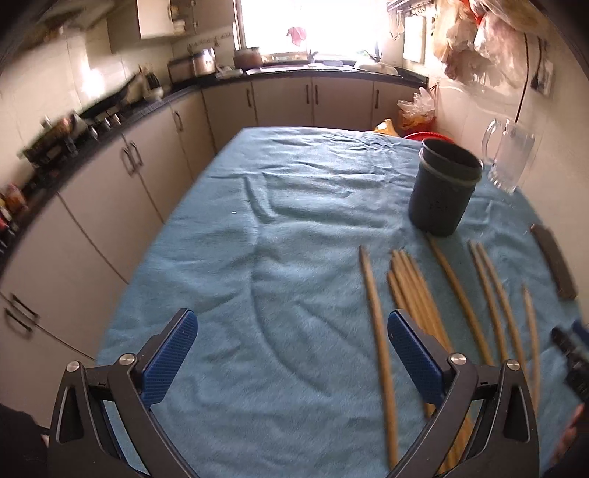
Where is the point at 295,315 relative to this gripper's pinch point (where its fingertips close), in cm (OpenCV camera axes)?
(0.2, 2.7, 6.1)

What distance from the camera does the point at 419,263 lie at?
0.221 m

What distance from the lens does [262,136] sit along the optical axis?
45.4 centimetres

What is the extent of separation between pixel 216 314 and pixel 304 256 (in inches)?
4.20

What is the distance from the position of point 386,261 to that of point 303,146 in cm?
29.2

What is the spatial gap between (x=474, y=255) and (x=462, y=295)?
0.244 feet

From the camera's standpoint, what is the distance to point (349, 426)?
12.5 centimetres

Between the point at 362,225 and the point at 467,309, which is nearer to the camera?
the point at 467,309

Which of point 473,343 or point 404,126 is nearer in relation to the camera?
point 473,343

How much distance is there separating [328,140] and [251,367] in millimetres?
427

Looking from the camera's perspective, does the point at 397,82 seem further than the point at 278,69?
No

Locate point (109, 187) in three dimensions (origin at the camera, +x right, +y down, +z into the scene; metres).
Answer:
(-0.736, -0.232, 0.668)

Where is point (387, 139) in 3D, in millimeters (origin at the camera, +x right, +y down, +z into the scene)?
(210, -235, 435)

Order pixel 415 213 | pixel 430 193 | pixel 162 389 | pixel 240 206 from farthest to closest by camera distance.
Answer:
pixel 240 206, pixel 415 213, pixel 430 193, pixel 162 389

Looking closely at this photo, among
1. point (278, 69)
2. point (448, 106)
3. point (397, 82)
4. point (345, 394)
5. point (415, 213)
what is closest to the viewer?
point (345, 394)

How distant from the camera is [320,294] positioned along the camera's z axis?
204 mm

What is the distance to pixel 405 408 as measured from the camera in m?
0.128

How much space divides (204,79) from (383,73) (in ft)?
3.738

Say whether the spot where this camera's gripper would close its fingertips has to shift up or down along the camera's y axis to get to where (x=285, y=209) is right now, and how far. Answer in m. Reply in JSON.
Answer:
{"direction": "up", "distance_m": 0.079}

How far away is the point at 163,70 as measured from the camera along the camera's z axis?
1126 millimetres

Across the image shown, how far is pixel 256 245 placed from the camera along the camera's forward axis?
24.6cm

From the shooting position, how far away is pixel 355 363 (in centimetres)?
16.0

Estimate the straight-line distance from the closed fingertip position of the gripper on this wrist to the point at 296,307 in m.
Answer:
0.070

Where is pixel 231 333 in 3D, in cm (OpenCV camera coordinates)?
(-5.3, 7.7, 18.1)

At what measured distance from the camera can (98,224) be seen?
2.073 ft

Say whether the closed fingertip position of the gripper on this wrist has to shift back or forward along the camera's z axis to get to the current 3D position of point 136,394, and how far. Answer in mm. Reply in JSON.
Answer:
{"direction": "back", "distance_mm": 85}

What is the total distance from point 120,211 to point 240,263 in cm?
86.8
